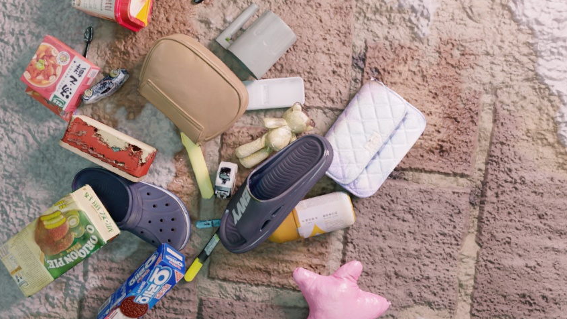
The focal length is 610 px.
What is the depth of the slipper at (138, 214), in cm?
115.9
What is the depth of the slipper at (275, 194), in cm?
109.7
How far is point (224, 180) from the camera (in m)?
1.131
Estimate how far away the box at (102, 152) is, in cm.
115.9
